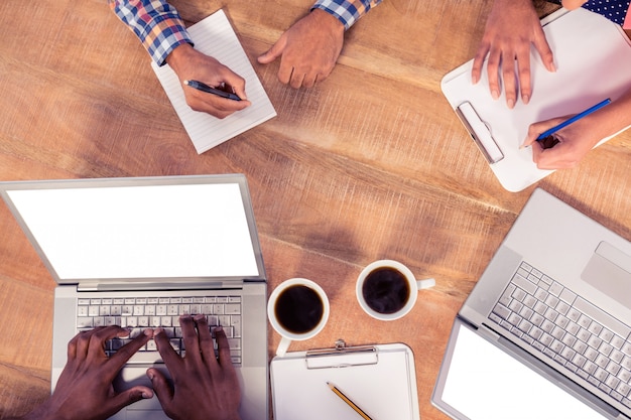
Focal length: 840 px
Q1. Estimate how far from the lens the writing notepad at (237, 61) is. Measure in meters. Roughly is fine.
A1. 1.4 metres

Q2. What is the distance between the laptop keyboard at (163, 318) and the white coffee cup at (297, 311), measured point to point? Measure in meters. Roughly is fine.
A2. 0.2 metres

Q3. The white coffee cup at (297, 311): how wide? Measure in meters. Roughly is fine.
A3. 0.1 metres

